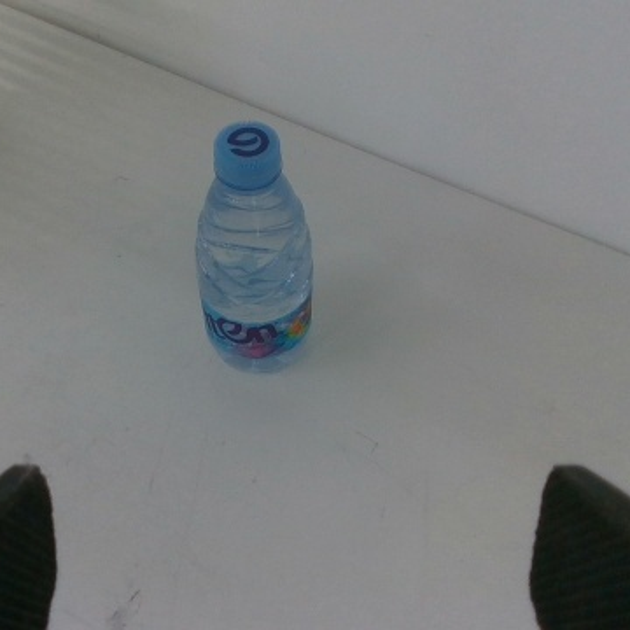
Q1. how much do we shift the wrist sideways to center the fingers on the bottle
A1. Left 0.2 inches.

Q2. What's the camera's distance to the bottle?
A2. Roughly 15.3 inches.

